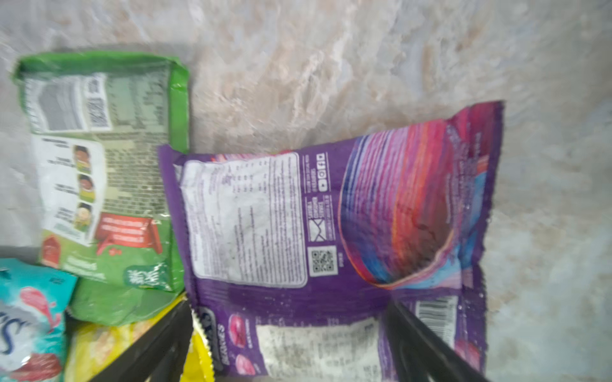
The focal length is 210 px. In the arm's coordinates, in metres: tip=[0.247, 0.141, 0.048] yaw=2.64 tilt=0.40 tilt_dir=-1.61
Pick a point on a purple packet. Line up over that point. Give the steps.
Purple packet: pixel (313, 232)
Going straight down, the gripper lands at: (288, 307)
Offset right in the picture ~ 0.011 m
Offset up in the picture ~ 0.034 m
Picture right, in the arm's axes = (cos(yaw), sin(yaw)) = (cos(2.64), sin(2.64)) = (-0.877, 0.481)
Picture up, in the arm's axes = (-sin(yaw), cos(yaw)) = (-0.481, -0.877)
Move = offset right * picture right + offset up * picture up = 0.011 * (-0.877, 0.481) + 0.034 * (-0.481, -0.877) = (-0.026, -0.025) m
New position = tip + move = (0.247, 0.141) + (-0.026, -0.025) = (0.221, 0.116) m
Distance to move = sqrt((-0.026)**2 + (-0.025)**2) = 0.036 m
Lined up already (within 0.02 m)? 0.036 >= 0.02, so no
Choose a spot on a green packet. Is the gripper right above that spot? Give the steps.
Green packet: pixel (105, 104)
Going straight down, the gripper lands at: (288, 307)
Offset right in the picture ~ -0.108 m
Offset up in the picture ~ 0.093 m
Picture right, in the arm's axes = (cos(yaw), sin(yaw)) = (cos(2.64), sin(2.64)) = (-0.877, 0.481)
Picture up, in the arm's axes = (-sin(yaw), cos(yaw)) = (-0.481, -0.877)
Move = offset right * picture right + offset up * picture up = -0.108 * (-0.877, 0.481) + 0.093 * (-0.481, -0.877) = (0.050, -0.134) m
New position = tip + move = (0.247, 0.141) + (0.050, -0.134) = (0.297, 0.007) m
Distance to move = sqrt(0.050**2 + (-0.134)**2) = 0.143 m
Lined up (within 0.02 m)? 0.143 >= 0.02, so no
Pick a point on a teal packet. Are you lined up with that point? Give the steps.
Teal packet: pixel (39, 296)
Going straight down, the gripper lands at: (288, 307)
Offset right in the picture ~ -0.165 m
Offset up in the picture ~ -0.019 m, ignoring height (the point only appears above the landing spot because of the viewpoint)
Picture right, in the arm's axes = (cos(yaw), sin(yaw)) = (cos(2.64), sin(2.64)) = (-0.877, 0.481)
Picture up, in the arm's axes = (-sin(yaw), cos(yaw)) = (-0.481, -0.877)
Move = offset right * picture right + offset up * picture up = -0.165 * (-0.877, 0.481) + (-0.019) * (-0.481, -0.877) = (0.154, -0.063) m
New position = tip + move = (0.247, 0.141) + (0.154, -0.063) = (0.401, 0.078) m
Distance to move = sqrt(0.154**2 + (-0.063)**2) = 0.166 m
Lined up (within 0.02 m)? 0.166 >= 0.02, so no
